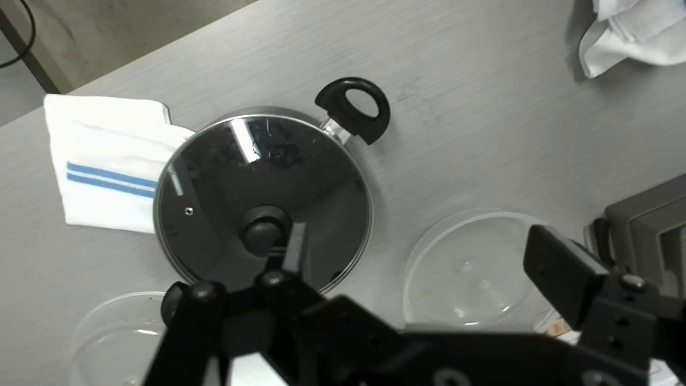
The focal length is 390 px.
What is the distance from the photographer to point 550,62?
1.719ft

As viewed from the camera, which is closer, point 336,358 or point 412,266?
point 336,358

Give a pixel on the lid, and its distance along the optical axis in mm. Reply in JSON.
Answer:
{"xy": [316, 182], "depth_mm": 433}

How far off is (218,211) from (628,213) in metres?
0.558

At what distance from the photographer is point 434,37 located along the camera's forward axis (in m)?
0.500

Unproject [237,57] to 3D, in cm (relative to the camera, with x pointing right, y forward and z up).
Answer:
(-13.2, 48.8, 16.9)

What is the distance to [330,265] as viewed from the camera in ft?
1.563

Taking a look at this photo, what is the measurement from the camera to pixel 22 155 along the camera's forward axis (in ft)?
1.616

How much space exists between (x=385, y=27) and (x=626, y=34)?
11.07 inches

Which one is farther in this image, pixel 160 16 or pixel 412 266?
pixel 160 16

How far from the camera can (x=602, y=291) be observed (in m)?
0.111

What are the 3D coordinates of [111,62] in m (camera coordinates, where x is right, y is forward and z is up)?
(-0.747, 1.263, 0.423)

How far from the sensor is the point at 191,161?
1.374 ft

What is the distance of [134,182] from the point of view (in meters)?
0.510

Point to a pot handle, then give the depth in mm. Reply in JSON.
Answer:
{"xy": [375, 128], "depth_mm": 433}

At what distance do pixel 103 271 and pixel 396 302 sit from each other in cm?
43.7

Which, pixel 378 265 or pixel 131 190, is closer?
pixel 131 190

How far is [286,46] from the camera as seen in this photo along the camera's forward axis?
1.606ft

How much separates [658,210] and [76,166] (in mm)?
770
